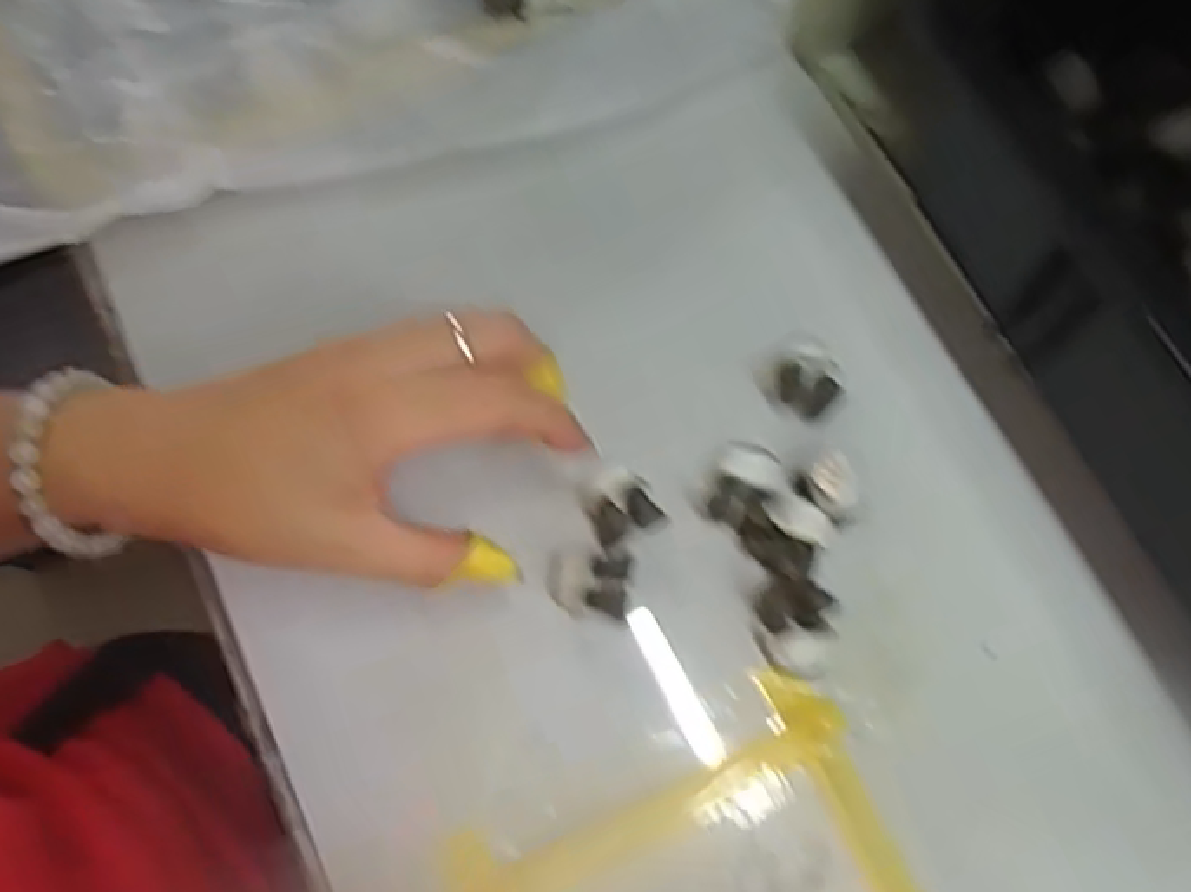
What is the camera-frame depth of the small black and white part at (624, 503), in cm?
35.2
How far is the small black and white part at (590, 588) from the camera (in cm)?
34.6
